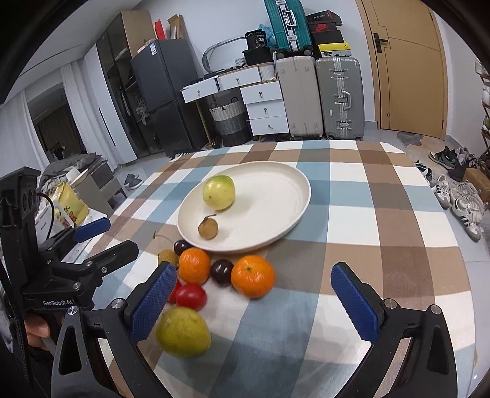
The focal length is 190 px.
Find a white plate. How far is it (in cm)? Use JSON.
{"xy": [273, 192], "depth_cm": 35.1}
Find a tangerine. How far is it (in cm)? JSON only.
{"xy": [252, 274], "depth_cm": 19.6}
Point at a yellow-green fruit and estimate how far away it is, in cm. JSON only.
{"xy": [182, 333], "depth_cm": 14.0}
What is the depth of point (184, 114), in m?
2.027
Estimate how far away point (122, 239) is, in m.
0.370
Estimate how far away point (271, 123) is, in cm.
185.5
